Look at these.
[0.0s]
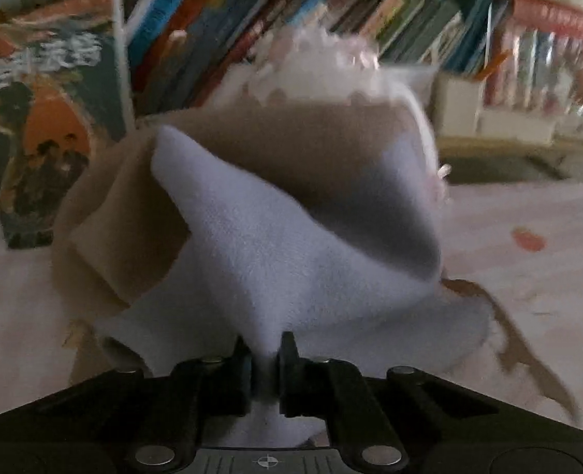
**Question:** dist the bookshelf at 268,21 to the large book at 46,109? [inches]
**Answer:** 9.5 inches

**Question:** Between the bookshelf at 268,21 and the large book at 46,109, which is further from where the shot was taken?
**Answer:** the bookshelf

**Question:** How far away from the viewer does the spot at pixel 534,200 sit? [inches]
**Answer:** 15.6 inches

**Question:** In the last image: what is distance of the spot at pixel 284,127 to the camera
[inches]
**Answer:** 8.7 inches

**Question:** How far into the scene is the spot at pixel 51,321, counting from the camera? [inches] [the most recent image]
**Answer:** 10.2 inches

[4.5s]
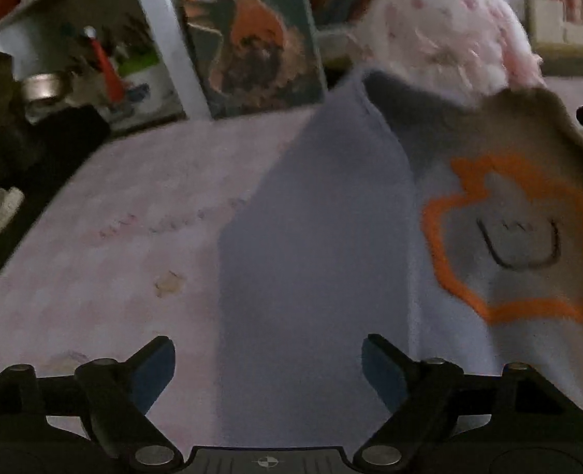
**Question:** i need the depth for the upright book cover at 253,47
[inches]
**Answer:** 17.9 inches

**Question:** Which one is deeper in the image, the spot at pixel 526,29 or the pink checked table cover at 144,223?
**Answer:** the spot at pixel 526,29

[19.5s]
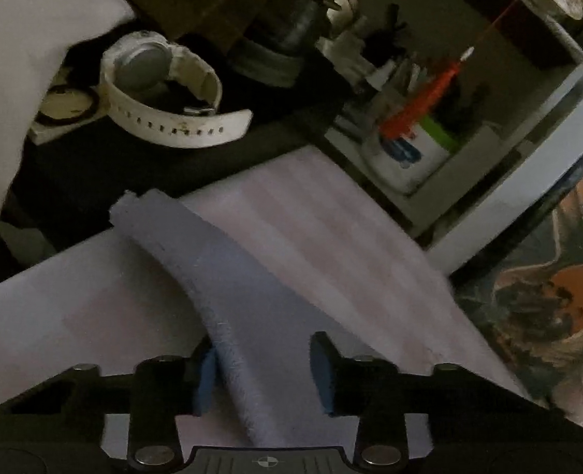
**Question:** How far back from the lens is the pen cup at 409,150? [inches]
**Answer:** 17.1 inches

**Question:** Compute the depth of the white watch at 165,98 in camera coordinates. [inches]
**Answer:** 8.6 inches

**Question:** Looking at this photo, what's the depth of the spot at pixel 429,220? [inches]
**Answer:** 17.8 inches

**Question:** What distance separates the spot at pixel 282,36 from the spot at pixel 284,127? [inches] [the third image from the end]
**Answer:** 4.5 inches

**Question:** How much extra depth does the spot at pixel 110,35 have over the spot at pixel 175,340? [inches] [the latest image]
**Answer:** 1.8 inches

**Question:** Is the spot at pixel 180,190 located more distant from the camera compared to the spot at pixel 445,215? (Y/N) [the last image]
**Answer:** N

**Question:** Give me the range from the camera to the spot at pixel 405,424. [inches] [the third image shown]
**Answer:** 2.7 inches

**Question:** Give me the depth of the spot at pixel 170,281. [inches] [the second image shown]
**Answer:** 11.5 inches

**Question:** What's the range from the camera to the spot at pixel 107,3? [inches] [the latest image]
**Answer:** 7.3 inches

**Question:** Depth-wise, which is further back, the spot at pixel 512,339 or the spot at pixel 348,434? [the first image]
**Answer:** the spot at pixel 512,339

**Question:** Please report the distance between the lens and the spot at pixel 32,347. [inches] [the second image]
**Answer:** 10.6 inches

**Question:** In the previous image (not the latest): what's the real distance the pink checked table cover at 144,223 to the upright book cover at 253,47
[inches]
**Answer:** 10.5 inches

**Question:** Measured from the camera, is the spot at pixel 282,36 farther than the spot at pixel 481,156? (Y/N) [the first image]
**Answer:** N

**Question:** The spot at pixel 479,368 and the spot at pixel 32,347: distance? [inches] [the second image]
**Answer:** 13.2 inches

